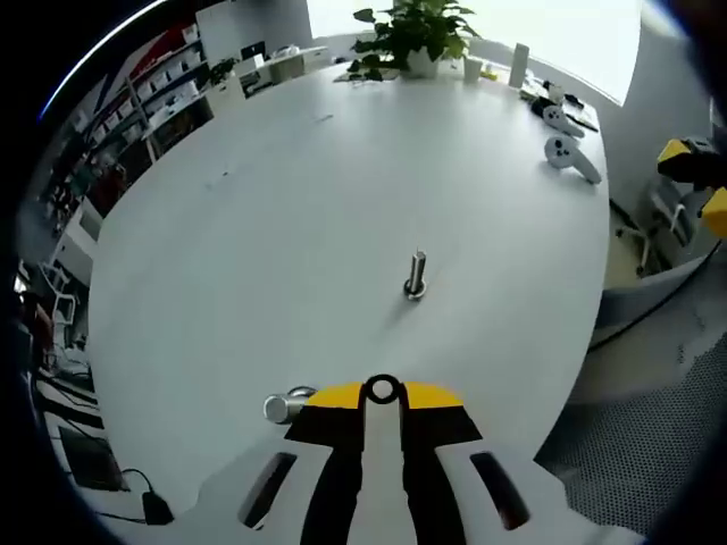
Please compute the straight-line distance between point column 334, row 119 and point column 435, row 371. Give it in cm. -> approx. 48.9 cm
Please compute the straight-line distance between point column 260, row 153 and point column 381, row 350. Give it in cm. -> approx. 41.3 cm
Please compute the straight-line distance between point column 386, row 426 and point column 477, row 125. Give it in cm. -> approx. 52.6 cm
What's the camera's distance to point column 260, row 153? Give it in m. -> approx. 0.374 m
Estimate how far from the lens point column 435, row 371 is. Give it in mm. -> approx. 185 mm
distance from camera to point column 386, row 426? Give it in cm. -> approx. 16.6 cm
